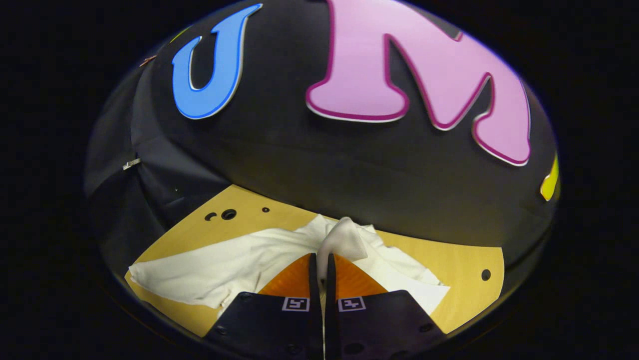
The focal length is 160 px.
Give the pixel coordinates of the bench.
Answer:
[449, 265]

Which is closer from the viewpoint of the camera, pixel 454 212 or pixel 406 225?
pixel 454 212

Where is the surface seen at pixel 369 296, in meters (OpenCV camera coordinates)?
(0.026, 0.067, 0.062)

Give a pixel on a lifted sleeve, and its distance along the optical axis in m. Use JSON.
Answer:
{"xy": [344, 237], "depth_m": 0.166}

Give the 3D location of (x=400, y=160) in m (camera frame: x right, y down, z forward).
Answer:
(0.116, -0.039, 0.209)

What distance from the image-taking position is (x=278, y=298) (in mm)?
62

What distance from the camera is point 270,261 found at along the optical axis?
0.31 meters

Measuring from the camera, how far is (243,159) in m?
0.35

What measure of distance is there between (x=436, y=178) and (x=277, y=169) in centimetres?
30.4

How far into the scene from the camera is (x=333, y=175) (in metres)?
0.29

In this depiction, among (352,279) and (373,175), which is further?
(373,175)

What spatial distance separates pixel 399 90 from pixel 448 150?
113 mm

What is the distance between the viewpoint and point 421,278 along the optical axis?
0.25 metres

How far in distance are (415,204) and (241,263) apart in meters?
0.41

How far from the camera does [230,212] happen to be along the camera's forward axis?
473 mm

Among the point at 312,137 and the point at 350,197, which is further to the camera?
the point at 350,197

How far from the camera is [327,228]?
41.0 centimetres

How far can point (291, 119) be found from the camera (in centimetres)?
21.5

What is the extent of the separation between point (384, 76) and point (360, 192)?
0.23m
